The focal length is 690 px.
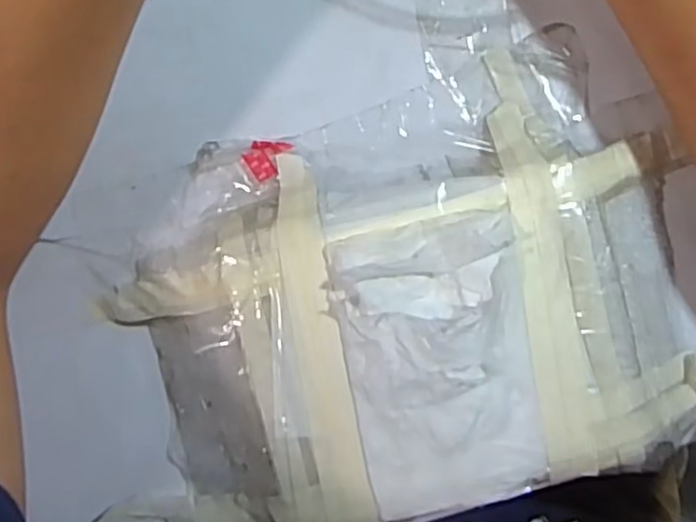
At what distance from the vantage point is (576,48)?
312 millimetres

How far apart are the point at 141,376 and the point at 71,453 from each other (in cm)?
5.1

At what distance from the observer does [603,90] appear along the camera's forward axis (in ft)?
1.032

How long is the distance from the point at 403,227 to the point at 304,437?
0.325 feet

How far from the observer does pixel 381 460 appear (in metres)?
0.300

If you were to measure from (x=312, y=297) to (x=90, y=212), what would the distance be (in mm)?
115

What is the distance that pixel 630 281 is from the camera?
30.2 cm

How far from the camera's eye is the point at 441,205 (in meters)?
0.291

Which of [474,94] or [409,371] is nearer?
[409,371]

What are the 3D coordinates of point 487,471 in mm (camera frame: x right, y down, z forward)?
(60, 90, 301)

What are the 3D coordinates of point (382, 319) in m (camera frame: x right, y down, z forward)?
(0.014, 0.024, 0.286)

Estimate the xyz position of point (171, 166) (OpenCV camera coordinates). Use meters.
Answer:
(-0.081, -0.044, 0.323)

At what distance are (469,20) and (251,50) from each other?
0.337 feet

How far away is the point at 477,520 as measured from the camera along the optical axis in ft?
1.280

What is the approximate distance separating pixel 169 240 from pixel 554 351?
0.594ft

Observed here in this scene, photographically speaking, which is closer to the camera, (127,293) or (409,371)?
(409,371)

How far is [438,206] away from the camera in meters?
0.291

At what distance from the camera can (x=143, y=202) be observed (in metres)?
0.325

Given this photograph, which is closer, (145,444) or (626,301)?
(626,301)

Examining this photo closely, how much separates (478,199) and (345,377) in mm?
95

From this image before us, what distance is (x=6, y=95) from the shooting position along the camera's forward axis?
0.231 m
